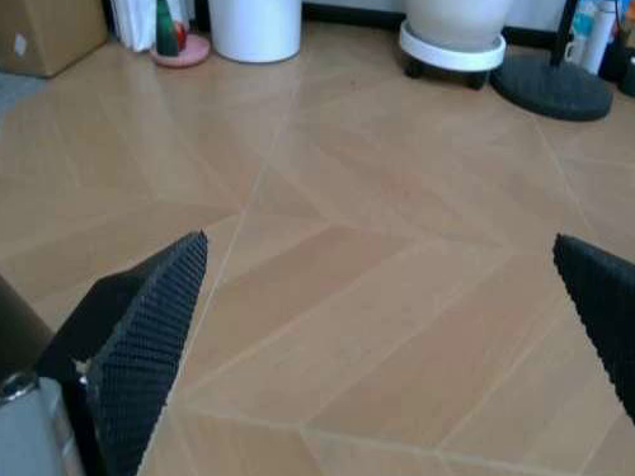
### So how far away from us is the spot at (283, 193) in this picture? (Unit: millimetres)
approx. 1020 mm

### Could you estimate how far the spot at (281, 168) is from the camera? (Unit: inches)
approx. 43 in

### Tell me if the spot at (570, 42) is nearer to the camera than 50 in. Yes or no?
no

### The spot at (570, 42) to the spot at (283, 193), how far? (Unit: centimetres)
approx. 142 cm

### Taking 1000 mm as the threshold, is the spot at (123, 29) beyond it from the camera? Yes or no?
yes

